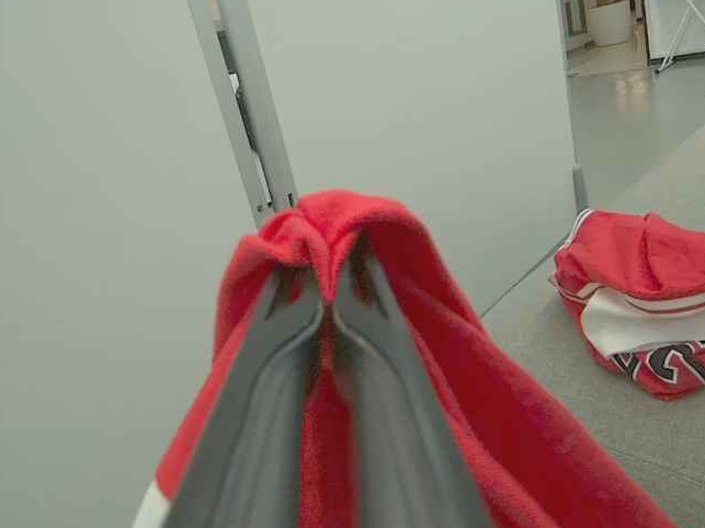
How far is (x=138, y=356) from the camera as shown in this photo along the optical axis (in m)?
0.633

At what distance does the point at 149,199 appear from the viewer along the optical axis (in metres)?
0.620

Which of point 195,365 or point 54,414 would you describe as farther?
point 195,365

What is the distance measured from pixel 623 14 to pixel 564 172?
4193 mm

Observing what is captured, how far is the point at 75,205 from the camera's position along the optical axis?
0.558 meters

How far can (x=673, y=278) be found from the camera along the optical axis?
0.425m

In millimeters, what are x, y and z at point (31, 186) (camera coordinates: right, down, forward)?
(-329, -78, 522)

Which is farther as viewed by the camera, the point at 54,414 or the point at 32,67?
the point at 54,414

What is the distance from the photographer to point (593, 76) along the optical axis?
4.036 metres

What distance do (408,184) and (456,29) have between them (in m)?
0.324

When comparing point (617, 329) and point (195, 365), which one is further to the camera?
point (195, 365)

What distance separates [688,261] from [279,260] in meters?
0.433

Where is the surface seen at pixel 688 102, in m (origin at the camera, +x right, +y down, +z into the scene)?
(1.768, -0.853, 2.872)

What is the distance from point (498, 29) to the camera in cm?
109.8

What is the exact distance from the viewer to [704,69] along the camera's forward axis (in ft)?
11.191

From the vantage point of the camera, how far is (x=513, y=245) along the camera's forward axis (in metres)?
1.242

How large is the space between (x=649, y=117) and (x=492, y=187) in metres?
2.145
